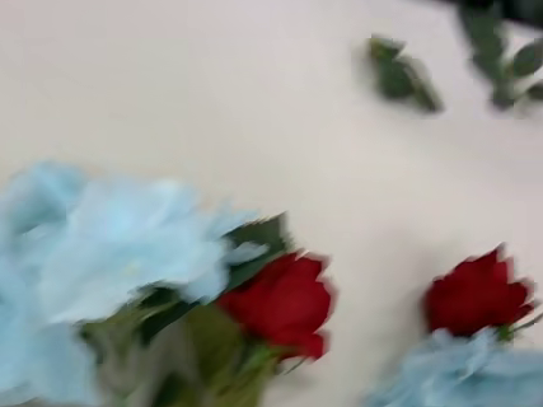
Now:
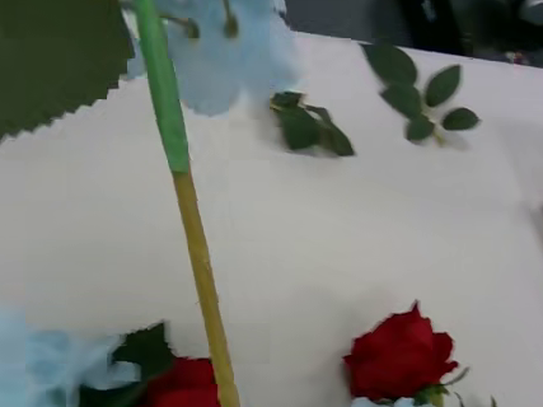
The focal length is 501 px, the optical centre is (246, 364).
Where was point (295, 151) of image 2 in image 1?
[390, 101]
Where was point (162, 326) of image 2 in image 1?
[279, 218]
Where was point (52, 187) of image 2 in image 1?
[176, 98]
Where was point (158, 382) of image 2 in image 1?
[273, 269]
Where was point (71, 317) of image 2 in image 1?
hidden
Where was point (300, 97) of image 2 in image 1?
[400, 48]
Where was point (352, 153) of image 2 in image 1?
[442, 110]
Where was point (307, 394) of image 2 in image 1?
[387, 323]
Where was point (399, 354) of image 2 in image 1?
[483, 288]
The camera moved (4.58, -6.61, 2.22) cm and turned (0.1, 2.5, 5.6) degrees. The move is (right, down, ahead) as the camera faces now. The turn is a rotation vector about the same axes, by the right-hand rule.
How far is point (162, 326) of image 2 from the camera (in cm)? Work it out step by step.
Same point in image 1: (279, 218)
Lens distortion: small
Without the rotation = (279, 218) rotated by (-0.1, -2.5, -5.6) degrees = (243, 218)
Disparity in y = 218 − 326 = -108 px
Pixels from centre = 218 − 364 = -146 px
Depth = (focal length × move down − pixels from centre × move ahead) / disparity = (501 × (-6.61) − (-146) × 2.22) / (-108) = (-3311.61 − (-324.12)) / (-108) = -2987.49 / (-108) = 27.7 cm
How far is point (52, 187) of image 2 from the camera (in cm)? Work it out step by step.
Same point in image 1: (176, 98)
Lens distortion: small
Without the rotation = (176, 98) rotated by (-0.1, -2.5, -5.6) degrees = (128, 106)
Disparity in y = 106 − 187 = -81 px
Pixels from centre = 106 − 364 = -258 px
Depth = (focal length × move down − pixels from centre × move ahead) / disparity = (501 × (-6.61) − (-258) × 2.22) / (-81) = (-3311.61 − (-572.76)) / (-81) = -2738.85 / (-81) = 33.8 cm
